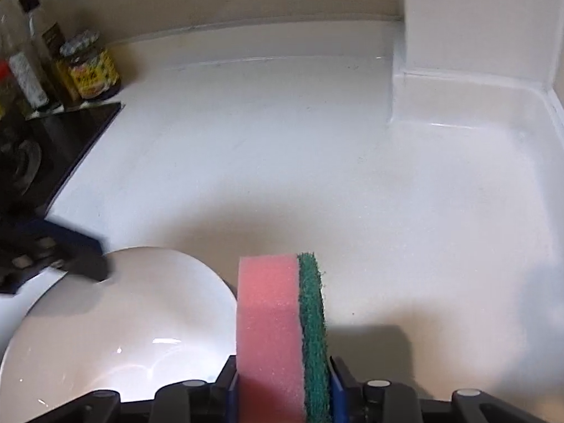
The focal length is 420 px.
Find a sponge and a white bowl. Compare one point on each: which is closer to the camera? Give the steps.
Sponge: at (279, 334), depth ≈ 13.0 cm
White bowl: at (137, 331), depth ≈ 25.2 cm
Depths: 13.0 < 25.2
Answer: sponge
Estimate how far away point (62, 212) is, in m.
0.383
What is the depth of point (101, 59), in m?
0.478
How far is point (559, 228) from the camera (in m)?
0.265
